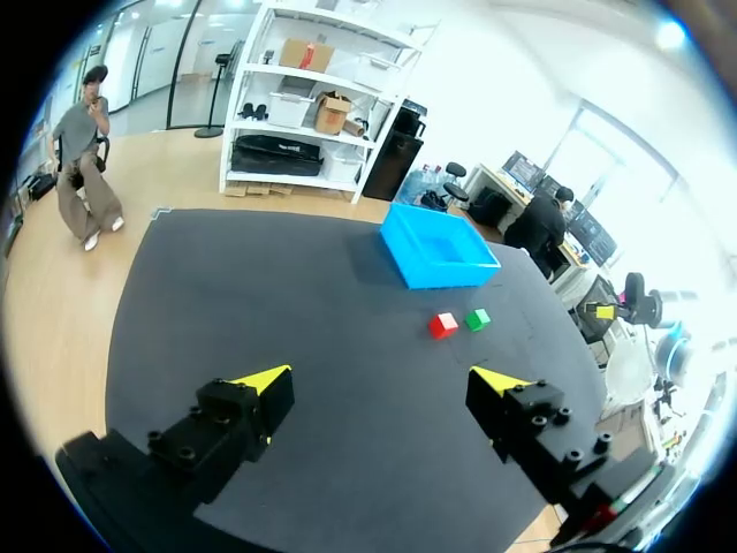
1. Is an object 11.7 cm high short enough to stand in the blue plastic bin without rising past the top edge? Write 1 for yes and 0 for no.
0
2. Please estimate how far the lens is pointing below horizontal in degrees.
41
